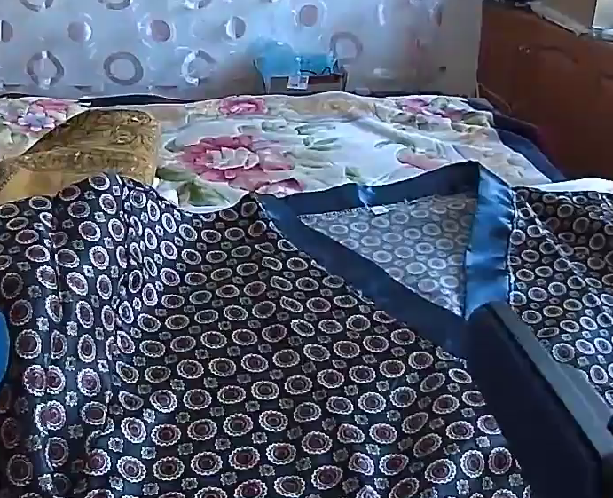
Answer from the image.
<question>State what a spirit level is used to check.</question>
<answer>A spirit level checks whether a surface is level or plumb.</answer>
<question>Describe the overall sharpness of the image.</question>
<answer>The image is somewhat soft and grainy, with little fine detail in the background.</answer>
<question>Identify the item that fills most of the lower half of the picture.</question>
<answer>It is a dark garment with a repeating oval pattern and a blue trimmed V-neck.</answer>
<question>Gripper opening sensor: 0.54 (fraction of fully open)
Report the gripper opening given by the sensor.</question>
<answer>The gripper opening is 0.54 of fully open.</answer>
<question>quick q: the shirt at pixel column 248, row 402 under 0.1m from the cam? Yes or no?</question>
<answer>no</answer>
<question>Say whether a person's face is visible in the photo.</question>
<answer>No, there is no face.</answer>
